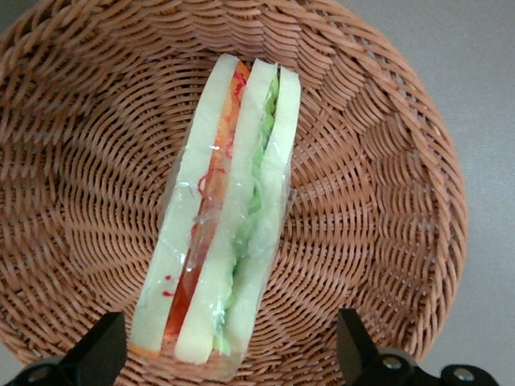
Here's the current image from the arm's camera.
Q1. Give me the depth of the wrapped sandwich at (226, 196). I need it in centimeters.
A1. 15.6 centimetres

